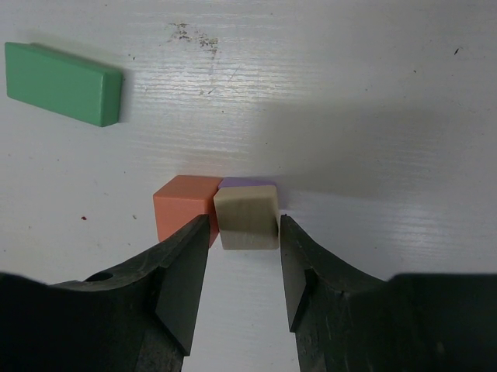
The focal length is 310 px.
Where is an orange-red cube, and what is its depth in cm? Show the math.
Location: (185, 204)
Opposite edges: (154, 206), (214, 211)
Apparent size = √((214 − 154)² + (211 − 206)²) = 60 px
Actual size ≈ 3.1 cm
Depth = focal length × actual size ÷ apparent size = 310 × 3.1 ÷ 60 = 16.0 cm
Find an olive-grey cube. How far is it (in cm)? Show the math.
Location: (246, 215)
Opposite edges: (246, 186), (248, 249)
Apparent size = √((248 − 246)² + (249 − 186)²) = 63 px
Actual size ≈ 3.2 cm
Depth = focal length × actual size ÷ apparent size = 310 × 3.2 ÷ 63 = 15.7 cm
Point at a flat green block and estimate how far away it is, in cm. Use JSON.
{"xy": [62, 83], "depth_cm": 15.8}
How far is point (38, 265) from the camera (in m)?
0.229
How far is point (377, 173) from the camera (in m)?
0.157
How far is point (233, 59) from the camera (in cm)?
15.1
